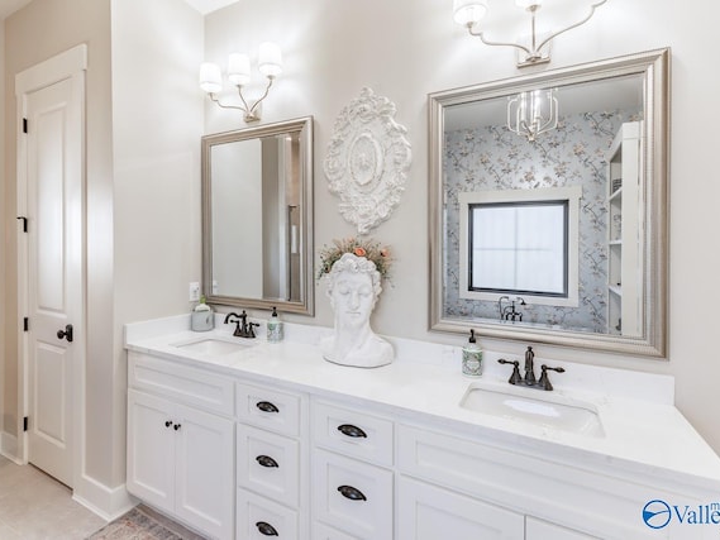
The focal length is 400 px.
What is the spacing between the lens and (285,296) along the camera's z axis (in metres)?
2.23

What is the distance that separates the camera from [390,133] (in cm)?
190

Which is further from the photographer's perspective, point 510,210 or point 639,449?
point 510,210

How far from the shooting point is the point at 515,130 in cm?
164

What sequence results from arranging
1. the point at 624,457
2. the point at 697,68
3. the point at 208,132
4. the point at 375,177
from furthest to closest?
the point at 208,132 > the point at 375,177 > the point at 697,68 > the point at 624,457

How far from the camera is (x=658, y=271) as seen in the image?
4.63ft

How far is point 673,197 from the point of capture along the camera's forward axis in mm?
1403

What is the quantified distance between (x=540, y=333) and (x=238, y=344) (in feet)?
5.14

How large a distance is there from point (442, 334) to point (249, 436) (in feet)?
3.10

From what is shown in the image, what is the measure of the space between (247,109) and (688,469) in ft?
7.91

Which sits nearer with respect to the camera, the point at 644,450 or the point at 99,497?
the point at 644,450

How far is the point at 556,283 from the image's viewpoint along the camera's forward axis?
5.22ft

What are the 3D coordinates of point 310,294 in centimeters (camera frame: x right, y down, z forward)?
(-27, 13, 213)

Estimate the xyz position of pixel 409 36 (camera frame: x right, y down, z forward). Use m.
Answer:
(0.23, -1.09, 1.85)

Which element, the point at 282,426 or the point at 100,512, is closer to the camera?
the point at 282,426

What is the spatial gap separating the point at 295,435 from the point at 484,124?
4.92ft

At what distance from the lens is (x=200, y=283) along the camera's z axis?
252cm

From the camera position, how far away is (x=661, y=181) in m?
1.40

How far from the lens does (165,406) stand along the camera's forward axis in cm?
194

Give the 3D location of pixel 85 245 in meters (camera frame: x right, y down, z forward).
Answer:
(-1.52, -0.13, 2.16)

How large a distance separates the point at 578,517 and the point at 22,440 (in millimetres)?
3201

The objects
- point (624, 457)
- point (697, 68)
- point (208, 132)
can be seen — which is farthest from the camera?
point (208, 132)

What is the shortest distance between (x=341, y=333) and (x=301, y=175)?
891 millimetres
